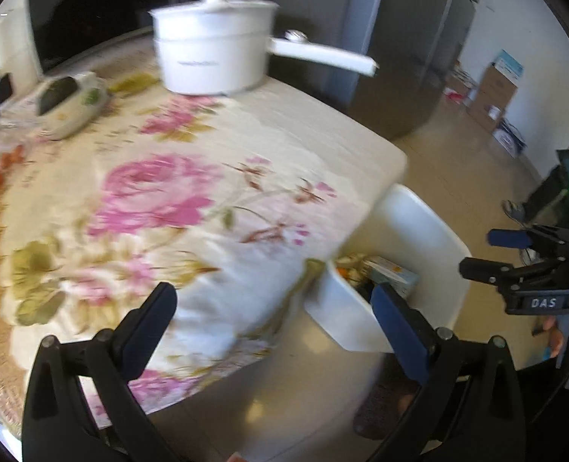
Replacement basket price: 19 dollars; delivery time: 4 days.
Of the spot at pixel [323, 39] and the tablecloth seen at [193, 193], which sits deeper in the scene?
the spot at pixel [323, 39]

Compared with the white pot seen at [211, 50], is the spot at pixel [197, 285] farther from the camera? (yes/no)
no

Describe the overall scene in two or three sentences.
A table covered with a pale cloth printed with pink flowers fills much of the view, with a white pot that has a long handle near its far edge. Beside the table, lower down, is a white bin with a few items inside. Black mechanical gripper parts show in the foreground, and cardboard boxes sit on the floor in the background.

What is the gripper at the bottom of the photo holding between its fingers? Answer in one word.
Nothing

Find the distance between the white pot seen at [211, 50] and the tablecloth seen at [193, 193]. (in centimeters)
about 23.8 cm

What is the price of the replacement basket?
19 dollars

